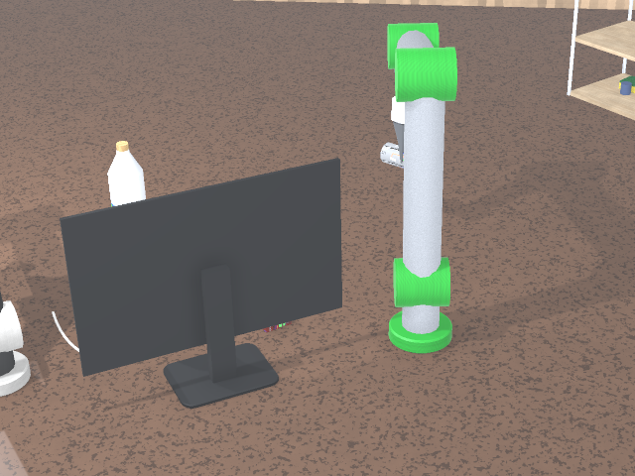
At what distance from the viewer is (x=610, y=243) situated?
2993mm

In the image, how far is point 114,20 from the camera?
4725mm

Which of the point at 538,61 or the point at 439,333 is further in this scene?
the point at 538,61

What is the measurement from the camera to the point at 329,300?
2549 millimetres

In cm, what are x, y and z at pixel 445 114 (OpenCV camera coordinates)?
(42.0, -40.3, 377.3)

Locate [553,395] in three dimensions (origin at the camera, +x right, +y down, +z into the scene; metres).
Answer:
(0.495, 0.330, 2.428)

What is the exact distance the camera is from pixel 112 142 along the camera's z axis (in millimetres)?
3640

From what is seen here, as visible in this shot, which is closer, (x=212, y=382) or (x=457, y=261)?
(x=212, y=382)

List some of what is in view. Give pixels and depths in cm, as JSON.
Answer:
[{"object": "monitor", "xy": [205, 276], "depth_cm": 235.0}]

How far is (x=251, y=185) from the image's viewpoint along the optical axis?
233.5 cm

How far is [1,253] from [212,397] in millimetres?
896

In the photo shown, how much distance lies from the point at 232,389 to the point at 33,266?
0.79m

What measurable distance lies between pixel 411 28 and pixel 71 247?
3.368 ft

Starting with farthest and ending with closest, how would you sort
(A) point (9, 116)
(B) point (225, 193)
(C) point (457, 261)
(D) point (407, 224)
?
1. (A) point (9, 116)
2. (C) point (457, 261)
3. (D) point (407, 224)
4. (B) point (225, 193)

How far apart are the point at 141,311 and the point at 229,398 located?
0.27m

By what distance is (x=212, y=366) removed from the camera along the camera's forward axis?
245.7cm

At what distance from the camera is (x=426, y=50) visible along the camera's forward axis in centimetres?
232.5

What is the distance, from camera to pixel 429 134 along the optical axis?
2366mm
